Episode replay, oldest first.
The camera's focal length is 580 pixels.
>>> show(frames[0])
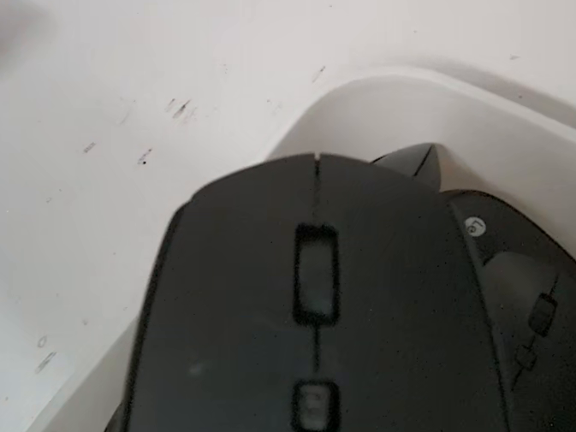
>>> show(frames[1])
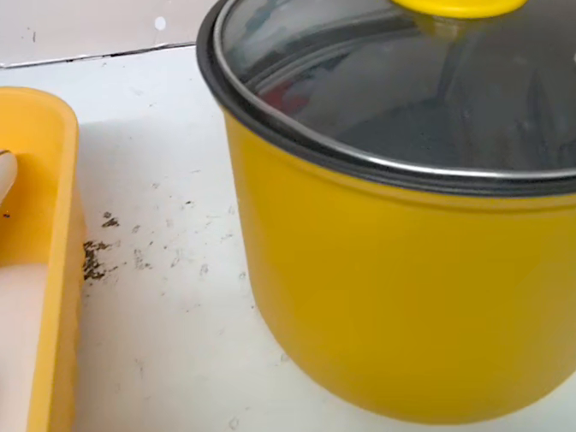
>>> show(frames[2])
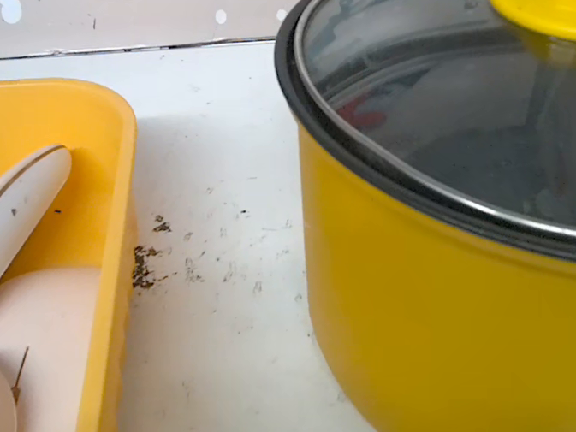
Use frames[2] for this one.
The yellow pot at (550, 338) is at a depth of thirteen centimetres.
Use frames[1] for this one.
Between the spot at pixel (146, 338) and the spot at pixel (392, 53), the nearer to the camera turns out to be the spot at pixel (392, 53).
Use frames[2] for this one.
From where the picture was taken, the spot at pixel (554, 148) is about thirteen centimetres away.
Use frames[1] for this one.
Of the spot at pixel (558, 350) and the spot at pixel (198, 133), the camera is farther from the spot at pixel (198, 133).
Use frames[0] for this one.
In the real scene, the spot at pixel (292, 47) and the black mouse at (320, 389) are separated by thirty-one centimetres, point to point.
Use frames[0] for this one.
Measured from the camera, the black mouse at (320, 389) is eight centimetres away.
